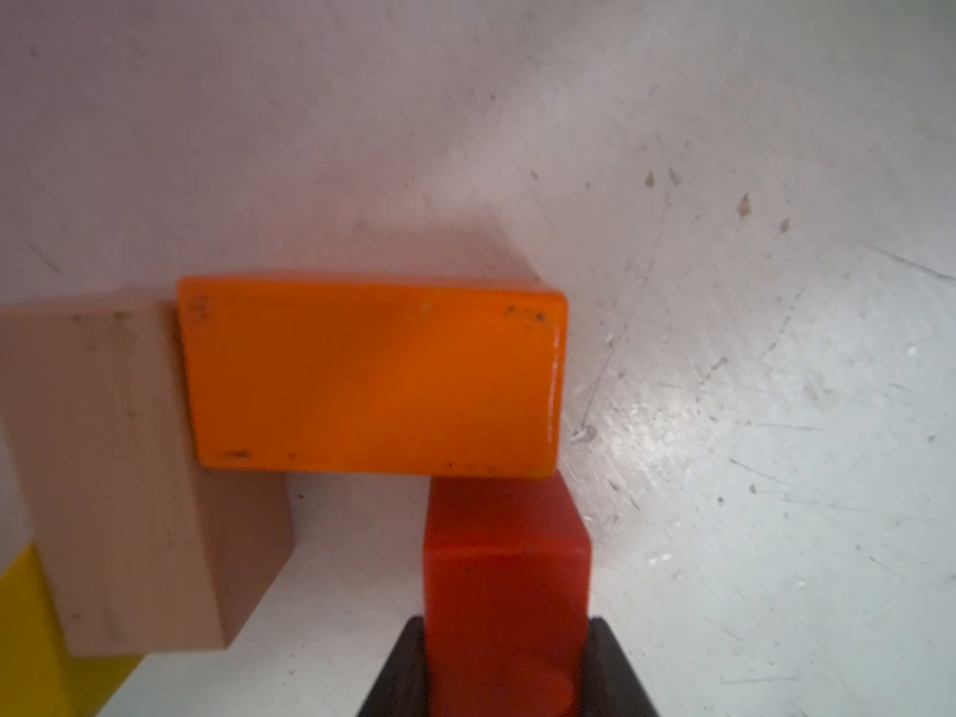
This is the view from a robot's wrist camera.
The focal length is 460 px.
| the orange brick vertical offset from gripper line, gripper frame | up 6 cm |
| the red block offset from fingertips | right 0 cm; up 3 cm; back 1 cm |
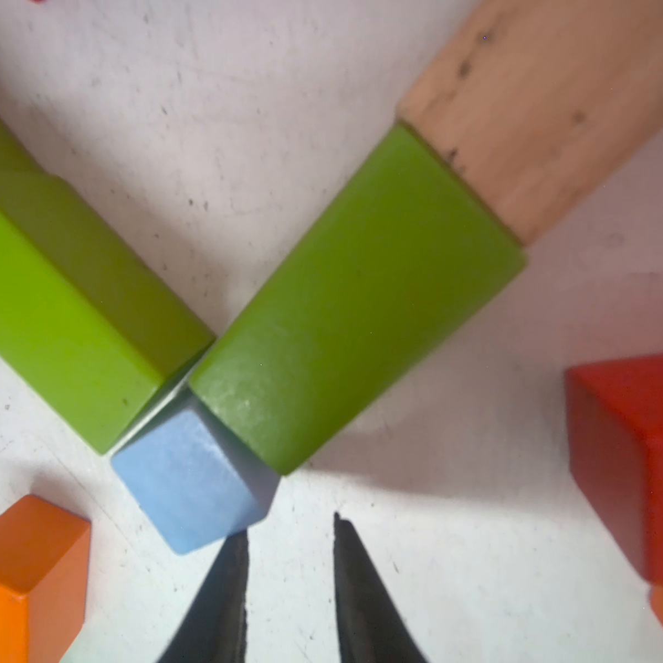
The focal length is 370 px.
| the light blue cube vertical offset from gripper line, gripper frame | up 2 cm |
